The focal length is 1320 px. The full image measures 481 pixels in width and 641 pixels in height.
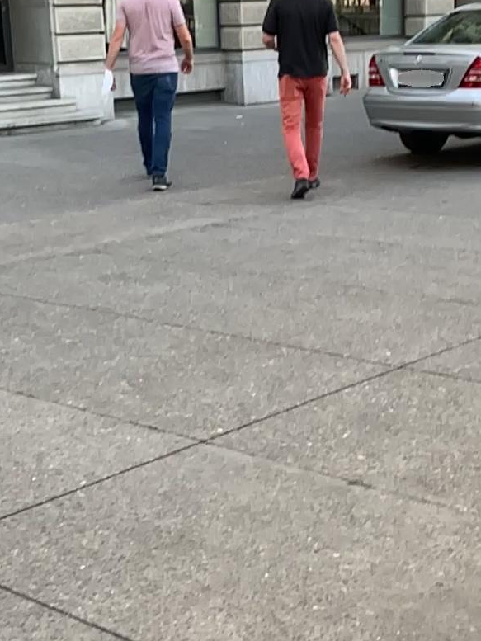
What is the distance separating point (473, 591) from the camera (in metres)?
3.25

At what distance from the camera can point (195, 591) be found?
3.35 m

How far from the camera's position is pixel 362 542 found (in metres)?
3.60

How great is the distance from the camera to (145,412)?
479 centimetres
